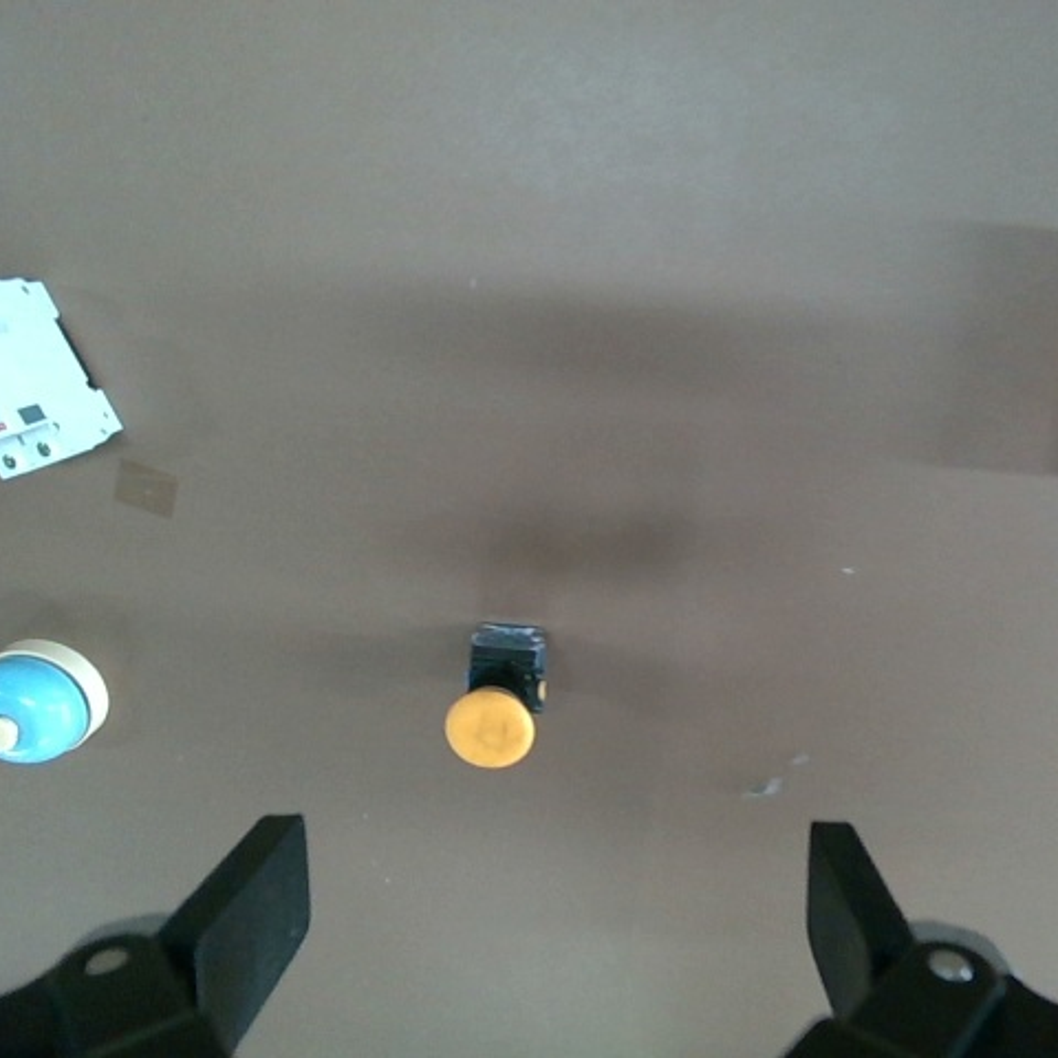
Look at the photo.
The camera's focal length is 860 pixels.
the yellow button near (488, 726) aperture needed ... 3.9 cm
